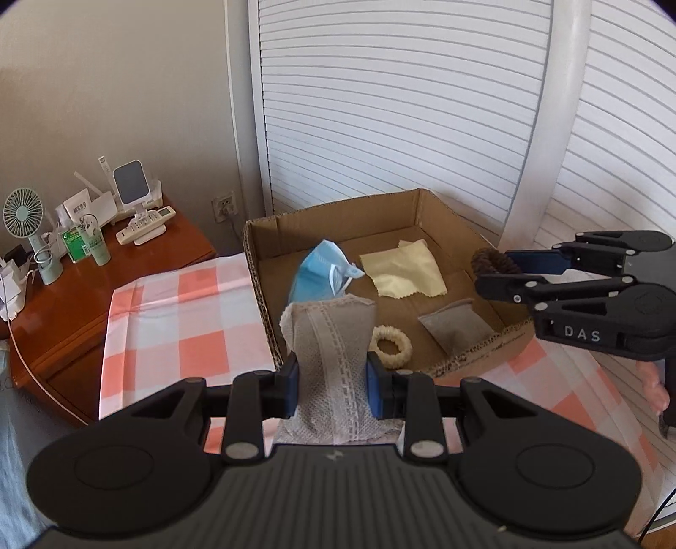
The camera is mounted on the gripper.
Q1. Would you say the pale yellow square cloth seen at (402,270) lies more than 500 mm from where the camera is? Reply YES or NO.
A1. NO.

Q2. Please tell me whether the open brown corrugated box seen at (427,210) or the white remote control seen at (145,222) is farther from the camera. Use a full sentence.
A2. Of the open brown corrugated box seen at (427,210) and the white remote control seen at (145,222), the one sitting further away is the white remote control.

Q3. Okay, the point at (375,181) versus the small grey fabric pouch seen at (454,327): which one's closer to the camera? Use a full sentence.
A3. Comparing the point at (375,181) with the small grey fabric pouch seen at (454,327), the nearer to the camera is the small grey fabric pouch seen at (454,327).

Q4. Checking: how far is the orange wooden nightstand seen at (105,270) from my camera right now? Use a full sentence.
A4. The range from the camera to the orange wooden nightstand seen at (105,270) is 491 mm.

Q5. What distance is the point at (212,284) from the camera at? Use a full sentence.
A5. Relative to the camera, the point at (212,284) sits at a depth of 388 mm.

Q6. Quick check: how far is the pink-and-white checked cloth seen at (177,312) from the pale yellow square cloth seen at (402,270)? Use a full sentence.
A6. The straight-line distance between the pink-and-white checked cloth seen at (177,312) and the pale yellow square cloth seen at (402,270) is 278 mm.

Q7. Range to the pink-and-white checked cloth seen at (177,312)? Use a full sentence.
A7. Judging by eye, the pink-and-white checked cloth seen at (177,312) is 353 mm from the camera.

